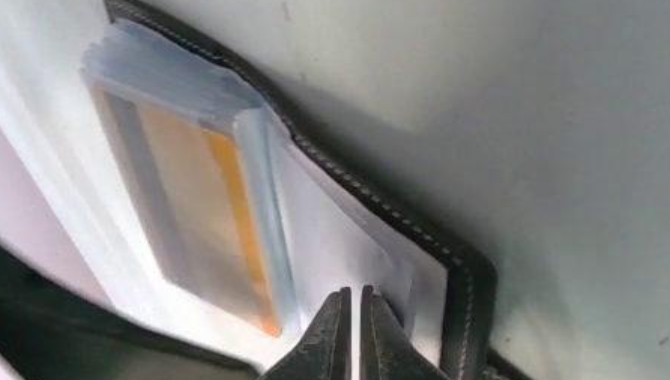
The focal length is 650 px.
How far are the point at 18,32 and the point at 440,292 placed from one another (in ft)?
1.088

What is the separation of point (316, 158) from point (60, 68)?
0.237 metres

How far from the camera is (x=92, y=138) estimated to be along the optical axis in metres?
0.362

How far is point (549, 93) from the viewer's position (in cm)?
9.6

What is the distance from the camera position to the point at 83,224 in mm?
575

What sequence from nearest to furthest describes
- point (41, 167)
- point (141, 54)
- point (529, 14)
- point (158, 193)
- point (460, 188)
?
point (529, 14), point (460, 188), point (141, 54), point (158, 193), point (41, 167)

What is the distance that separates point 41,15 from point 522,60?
0.279 meters

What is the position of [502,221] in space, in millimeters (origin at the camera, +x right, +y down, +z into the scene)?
(31, 6, 119)

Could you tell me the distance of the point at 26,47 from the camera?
0.373m

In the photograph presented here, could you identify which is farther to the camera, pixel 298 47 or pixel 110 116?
pixel 110 116

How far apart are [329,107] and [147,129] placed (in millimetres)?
62

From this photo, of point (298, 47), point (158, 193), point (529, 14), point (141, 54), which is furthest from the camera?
point (158, 193)

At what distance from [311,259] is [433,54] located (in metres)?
0.083

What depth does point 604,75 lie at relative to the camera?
0.284ft

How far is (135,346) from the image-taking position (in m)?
0.194

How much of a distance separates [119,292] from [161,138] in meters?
0.490

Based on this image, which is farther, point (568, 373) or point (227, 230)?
point (227, 230)

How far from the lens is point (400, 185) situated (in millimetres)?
140

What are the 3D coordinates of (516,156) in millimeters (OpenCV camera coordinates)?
(30, -5, 108)

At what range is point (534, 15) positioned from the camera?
0.091 meters

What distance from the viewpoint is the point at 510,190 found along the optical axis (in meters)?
0.113

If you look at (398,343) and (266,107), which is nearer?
(398,343)

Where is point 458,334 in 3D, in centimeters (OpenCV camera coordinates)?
(2.5, 3.0, 13.0)
